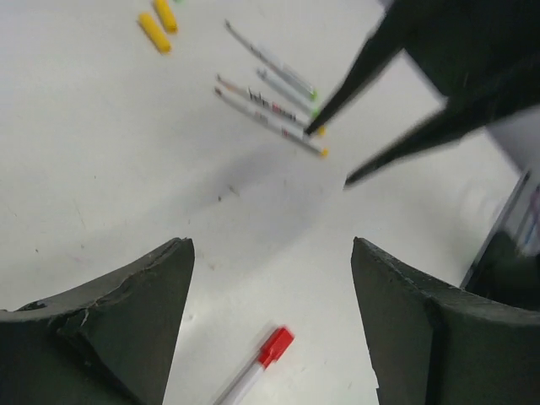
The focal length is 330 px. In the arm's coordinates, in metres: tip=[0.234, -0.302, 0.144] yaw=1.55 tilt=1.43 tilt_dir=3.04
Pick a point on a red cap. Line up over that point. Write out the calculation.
Red cap: pixel (282, 337)
Where the gripper would land: (190, 303)
Gap right in the picture ≈ 0.071 m
Gap up in the picture ≈ -0.020 m
Picture right, in the arm's axes = (cos(yaw), sin(yaw)) = (cos(1.55), sin(1.55)) = (0.021, 1.000)
Picture up, in the arm's axes = (-sin(yaw), cos(yaw)) = (-1.000, 0.021)
Move = gap right * picture right + gap up * picture up = 0.071 * (0.021, 1.000) + (-0.020) * (-1.000, 0.021) = (0.021, 0.071) m
Target = tip + move = (0.234, -0.302) + (0.021, 0.071) = (0.255, -0.231) m
Distance to move = sqrt(0.021^2 + 0.071^2) = 0.074 m
Lined up to begin with (within 0.02 m)? 0.074 >= 0.02, so no
